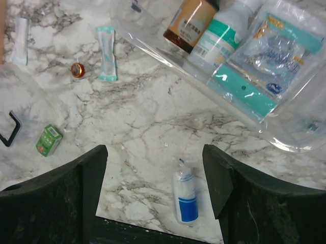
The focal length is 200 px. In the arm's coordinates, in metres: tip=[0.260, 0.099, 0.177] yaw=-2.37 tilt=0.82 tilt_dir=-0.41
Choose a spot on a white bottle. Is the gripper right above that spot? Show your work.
White bottle: pixel (218, 36)
Where the gripper would land: (198, 121)
Error right in the picture ≈ 0.032 m
Error up in the picture ≈ 0.104 m
Picture right, in the arm's axes = (cos(yaw), sin(yaw)) = (cos(-2.37), sin(-2.37)) = (-0.717, -0.697)
Picture up, in the arm's axes = (-sin(yaw), cos(yaw)) = (0.697, -0.717)
Move = error right * picture right + error up * picture up = 0.032 * (-0.717, -0.697) + 0.104 * (0.697, -0.717) = (0.050, -0.097) m
Goal = tip + move = (0.260, 0.099) + (0.050, -0.097) = (0.310, 0.002) m
Length of the move = sqrt(0.050^2 + (-0.097)^2) = 0.109 m
Lined up (within 0.02 m)? 0.109 >= 0.02, so no
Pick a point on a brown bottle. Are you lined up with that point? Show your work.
Brown bottle: pixel (189, 20)
Where the gripper would land: (198, 121)
Error right in the picture ≈ -0.002 m
Error up in the picture ≈ 0.126 m
Picture right, in the arm's axes = (cos(yaw), sin(yaw)) = (cos(-2.37), sin(-2.37)) = (-0.717, -0.697)
Picture up, in the arm's axes = (-sin(yaw), cos(yaw)) = (0.697, -0.717)
Move = error right * picture right + error up * picture up = -0.002 * (-0.717, -0.697) + 0.126 * (0.697, -0.717) = (0.089, -0.089) m
Goal = tip + move = (0.260, 0.099) + (0.089, -0.089) = (0.349, 0.010) m
Length of the move = sqrt(0.089^2 + (-0.089)^2) = 0.126 m
Lined up (within 0.02 m)? 0.126 >= 0.02, so no
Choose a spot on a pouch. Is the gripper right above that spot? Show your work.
Pouch: pixel (267, 56)
Where the gripper would land: (198, 121)
Error right in the picture ≈ 0.084 m
Error up in the picture ≈ 0.080 m
Picture right, in the arm's axes = (cos(yaw), sin(yaw)) = (cos(-2.37), sin(-2.37)) = (-0.717, -0.697)
Picture up, in the arm's axes = (-sin(yaw), cos(yaw)) = (0.697, -0.717)
Move = error right * picture right + error up * picture up = 0.084 * (-0.717, -0.697) + 0.080 * (0.697, -0.717) = (-0.004, -0.116) m
Goal = tip + move = (0.260, 0.099) + (-0.004, -0.116) = (0.256, -0.017) m
Length of the move = sqrt((-0.004)^2 + (-0.116)^2) = 0.116 m
Lined up (within 0.02 m)? 0.116 >= 0.02, so no
